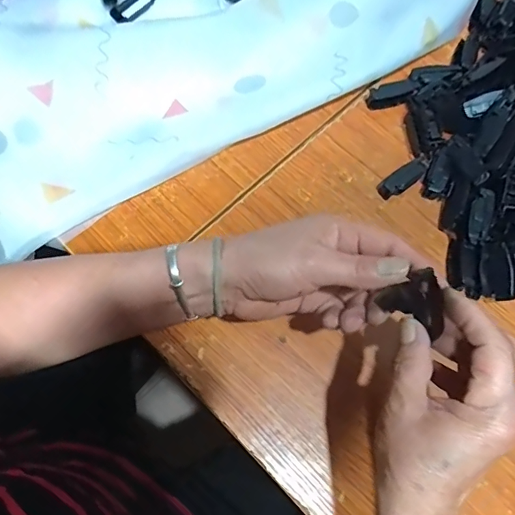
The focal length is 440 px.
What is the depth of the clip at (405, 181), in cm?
41.1
